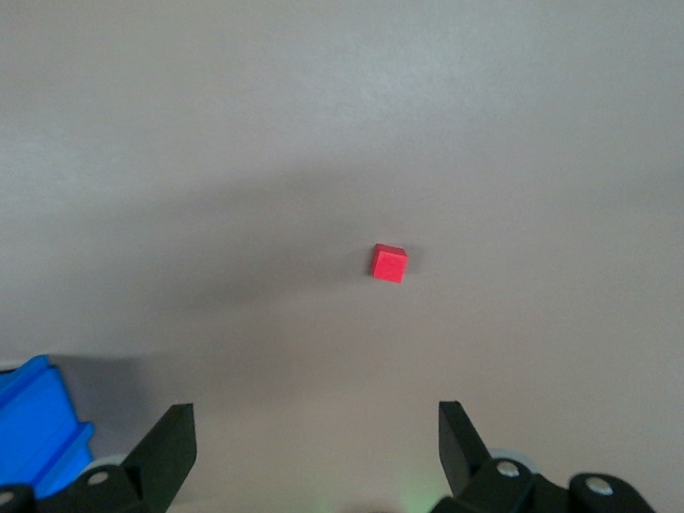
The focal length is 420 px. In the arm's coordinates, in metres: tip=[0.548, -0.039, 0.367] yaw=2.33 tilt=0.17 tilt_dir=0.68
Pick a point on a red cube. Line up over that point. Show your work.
Red cube: pixel (390, 259)
Where the gripper would land: (336, 221)
Error right in the picture ≈ 0.065 m
Error up in the picture ≈ -0.041 m
Picture right, in the arm's axes = (cos(yaw), sin(yaw)) = (cos(2.33), sin(2.33)) = (-0.688, 0.725)
Picture up, in the arm's axes = (-sin(yaw), cos(yaw)) = (-0.725, -0.688)
Move = error right · picture right + error up · picture up = 0.065 · (-0.688, 0.725) + (-0.041) · (-0.725, -0.688) = (-0.015, 0.075) m
New position = tip + move = (0.548, -0.039) + (-0.015, 0.075) = (0.533, 0.036) m
Length of the move = √((-0.015)² + 0.075²) = 0.076 m
Lined up before moving (within 0.02 m)? 0.076 ≥ 0.02, so no
